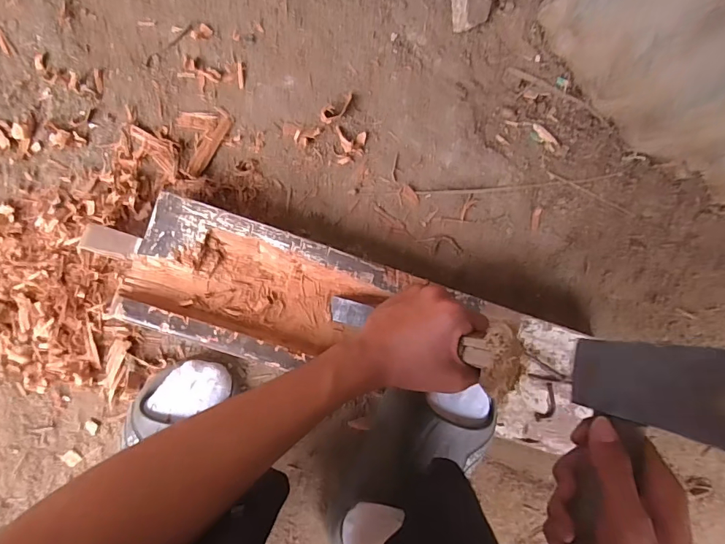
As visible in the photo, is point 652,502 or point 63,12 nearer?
point 652,502

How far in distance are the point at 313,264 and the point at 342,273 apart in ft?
0.102

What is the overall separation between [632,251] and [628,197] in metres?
0.071

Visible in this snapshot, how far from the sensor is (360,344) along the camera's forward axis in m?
0.391

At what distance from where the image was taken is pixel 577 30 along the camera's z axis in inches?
20.67

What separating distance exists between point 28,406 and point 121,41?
0.402 meters

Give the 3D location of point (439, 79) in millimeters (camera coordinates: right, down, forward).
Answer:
(92, -231, 537)

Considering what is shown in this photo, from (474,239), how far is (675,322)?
0.295 metres

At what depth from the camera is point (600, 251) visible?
1.891 feet

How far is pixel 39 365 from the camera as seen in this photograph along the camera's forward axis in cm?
45.2

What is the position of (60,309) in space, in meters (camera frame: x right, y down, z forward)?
(-0.315, 0.040, 0.448)

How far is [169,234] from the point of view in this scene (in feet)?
1.392

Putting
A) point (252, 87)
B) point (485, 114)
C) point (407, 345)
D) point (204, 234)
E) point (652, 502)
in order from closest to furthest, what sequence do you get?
point (652, 502) → point (407, 345) → point (204, 234) → point (252, 87) → point (485, 114)

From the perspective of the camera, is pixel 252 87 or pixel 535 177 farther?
pixel 535 177

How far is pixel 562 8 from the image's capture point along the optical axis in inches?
20.49

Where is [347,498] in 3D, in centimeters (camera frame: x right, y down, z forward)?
(-1.8, 25.5, 49.3)

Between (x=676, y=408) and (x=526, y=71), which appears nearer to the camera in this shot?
(x=676, y=408)

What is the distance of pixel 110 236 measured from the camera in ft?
1.350

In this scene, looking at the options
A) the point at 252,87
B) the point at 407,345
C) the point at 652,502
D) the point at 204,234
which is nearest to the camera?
the point at 652,502

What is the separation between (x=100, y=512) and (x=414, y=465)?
0.878ft

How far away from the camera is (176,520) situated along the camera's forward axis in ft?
0.864

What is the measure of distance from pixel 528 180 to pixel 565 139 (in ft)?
0.264

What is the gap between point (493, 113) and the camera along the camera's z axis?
1.834 feet
